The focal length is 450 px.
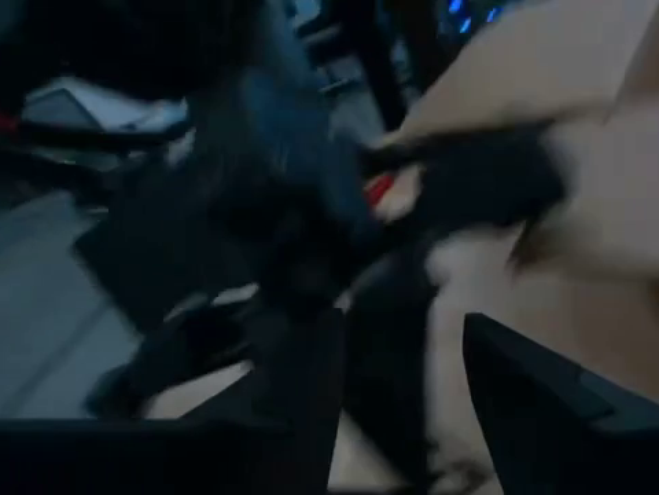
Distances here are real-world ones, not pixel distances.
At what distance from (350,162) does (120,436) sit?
14.7cm

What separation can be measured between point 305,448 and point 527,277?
385 mm

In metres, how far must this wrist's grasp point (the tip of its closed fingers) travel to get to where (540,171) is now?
0.058

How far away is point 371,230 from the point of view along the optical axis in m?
0.161

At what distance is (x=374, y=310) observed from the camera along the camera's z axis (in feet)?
0.509

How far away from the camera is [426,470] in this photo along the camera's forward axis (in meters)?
0.163

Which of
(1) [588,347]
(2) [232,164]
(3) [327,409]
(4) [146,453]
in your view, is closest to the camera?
(4) [146,453]

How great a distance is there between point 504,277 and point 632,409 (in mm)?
377

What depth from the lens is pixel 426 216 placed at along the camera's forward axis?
14.4 cm

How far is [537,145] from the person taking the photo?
0.394ft

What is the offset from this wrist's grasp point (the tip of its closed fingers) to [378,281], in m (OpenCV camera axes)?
(-0.002, -0.007, 0.047)

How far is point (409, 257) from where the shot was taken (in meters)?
0.156

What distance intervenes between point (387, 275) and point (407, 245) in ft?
0.044

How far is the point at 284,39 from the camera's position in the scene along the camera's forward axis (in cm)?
18.0

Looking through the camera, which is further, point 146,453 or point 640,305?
point 640,305

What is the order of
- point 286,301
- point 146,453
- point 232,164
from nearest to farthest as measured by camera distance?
point 146,453 → point 232,164 → point 286,301

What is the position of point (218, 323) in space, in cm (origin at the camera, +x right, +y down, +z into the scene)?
(-4.6, 3.2, 19.1)

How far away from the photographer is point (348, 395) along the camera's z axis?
169 mm

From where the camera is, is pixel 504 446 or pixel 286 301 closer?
pixel 504 446

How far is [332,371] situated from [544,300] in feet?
1.116

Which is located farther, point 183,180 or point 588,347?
point 588,347

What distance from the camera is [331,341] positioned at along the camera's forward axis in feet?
0.281

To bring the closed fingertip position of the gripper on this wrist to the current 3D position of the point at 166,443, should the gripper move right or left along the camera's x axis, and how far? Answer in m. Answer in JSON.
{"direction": "left", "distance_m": 0.032}

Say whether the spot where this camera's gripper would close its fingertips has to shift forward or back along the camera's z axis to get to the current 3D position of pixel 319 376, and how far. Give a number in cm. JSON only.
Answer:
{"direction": "back", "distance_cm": 3.5}

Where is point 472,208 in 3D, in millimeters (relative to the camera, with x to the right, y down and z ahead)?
(44, -12, 133)

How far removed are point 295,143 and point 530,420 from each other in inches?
4.14

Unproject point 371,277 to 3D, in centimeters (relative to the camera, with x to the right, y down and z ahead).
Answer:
(1.5, 1.0, 15.7)
